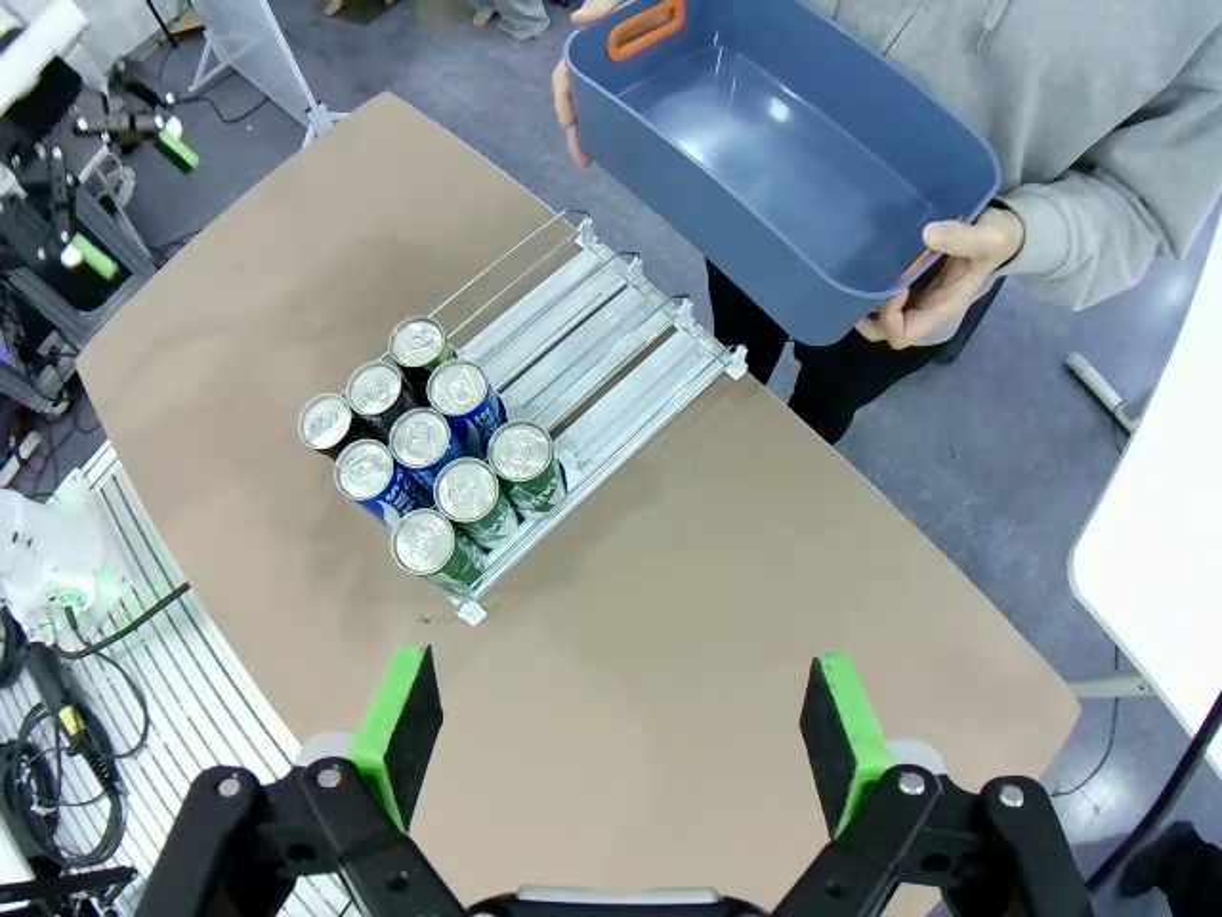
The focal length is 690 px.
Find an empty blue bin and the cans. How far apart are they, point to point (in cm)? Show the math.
Empty blue bin: at (783, 144), depth ≈ 50.7 cm
Cans: at (430, 469), depth ≈ 54.1 cm
Gap across the image ≈ 39.1 cm
Depth gap = 54.1 - 50.7 = 3.4 cm
Straight-line distance = √(gap across the image² + depth gap²) = √(39.1² + 3.4²) = 39.2 cm
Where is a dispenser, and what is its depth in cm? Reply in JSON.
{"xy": [594, 335], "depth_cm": 71.4}
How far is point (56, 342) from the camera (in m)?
1.540
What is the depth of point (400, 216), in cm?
77.9
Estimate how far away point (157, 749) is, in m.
0.720
